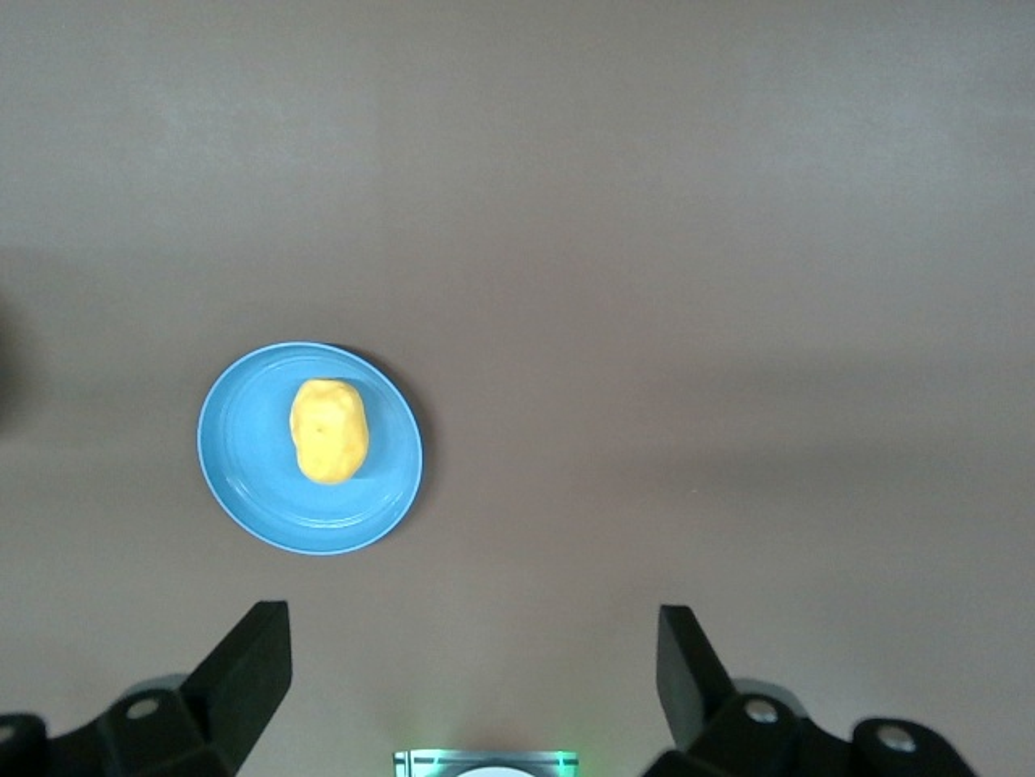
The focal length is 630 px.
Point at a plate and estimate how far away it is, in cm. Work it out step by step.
Pixel: (246, 449)
Edge pixels: (198, 448), (421, 448)
Size in the image = 421 - 198 = 223 px
Physical size ≈ 20.0 cm
Depth = focal length * physical size / size in the image = 630 * 20.0 / 223 = 56.5 cm
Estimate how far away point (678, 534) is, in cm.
58.2
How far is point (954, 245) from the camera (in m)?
0.514
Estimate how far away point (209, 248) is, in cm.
52.9
